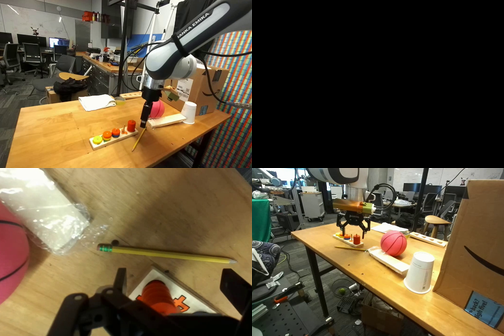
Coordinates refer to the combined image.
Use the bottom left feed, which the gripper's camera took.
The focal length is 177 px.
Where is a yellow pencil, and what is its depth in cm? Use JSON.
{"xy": [169, 254], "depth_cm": 22.1}
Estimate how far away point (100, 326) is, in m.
0.116
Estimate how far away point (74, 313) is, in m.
0.093
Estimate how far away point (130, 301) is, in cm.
10.1
